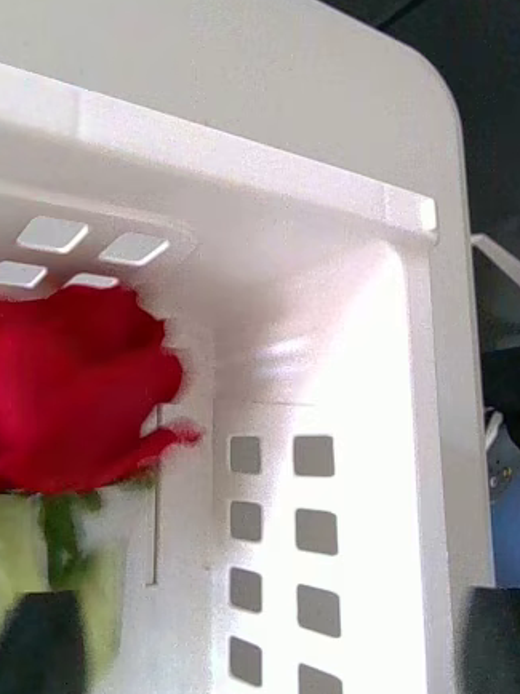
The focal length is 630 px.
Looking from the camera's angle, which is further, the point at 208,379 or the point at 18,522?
the point at 208,379

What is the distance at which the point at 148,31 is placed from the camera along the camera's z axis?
289 mm

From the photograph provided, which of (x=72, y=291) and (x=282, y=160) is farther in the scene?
(x=72, y=291)

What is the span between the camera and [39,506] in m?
0.181

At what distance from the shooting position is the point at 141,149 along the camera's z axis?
147 mm

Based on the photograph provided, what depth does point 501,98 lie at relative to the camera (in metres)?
1.815

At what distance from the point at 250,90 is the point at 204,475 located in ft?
0.645

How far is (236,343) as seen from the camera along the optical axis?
0.258 meters

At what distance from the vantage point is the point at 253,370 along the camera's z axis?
250mm

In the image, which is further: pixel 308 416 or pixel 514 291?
pixel 514 291

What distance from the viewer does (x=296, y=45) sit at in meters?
0.346

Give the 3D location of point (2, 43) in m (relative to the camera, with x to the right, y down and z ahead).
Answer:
(-0.106, -0.125, 0.248)

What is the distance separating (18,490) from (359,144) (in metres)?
0.274

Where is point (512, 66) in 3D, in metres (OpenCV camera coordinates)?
(0.781, -0.868, 1.872)

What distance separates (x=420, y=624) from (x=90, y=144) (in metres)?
0.157

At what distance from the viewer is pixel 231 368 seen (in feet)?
0.867

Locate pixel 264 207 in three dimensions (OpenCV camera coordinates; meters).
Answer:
(0.001, -0.039, 0.172)

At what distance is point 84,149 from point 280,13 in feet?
0.827

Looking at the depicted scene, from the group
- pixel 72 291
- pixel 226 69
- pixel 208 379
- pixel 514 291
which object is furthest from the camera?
pixel 514 291

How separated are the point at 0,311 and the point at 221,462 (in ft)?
0.379

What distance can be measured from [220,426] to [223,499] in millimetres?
30

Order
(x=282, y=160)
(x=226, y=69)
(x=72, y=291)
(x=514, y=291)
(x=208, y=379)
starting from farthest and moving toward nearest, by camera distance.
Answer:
(x=514, y=291) → (x=226, y=69) → (x=208, y=379) → (x=72, y=291) → (x=282, y=160)

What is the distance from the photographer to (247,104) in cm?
31.8
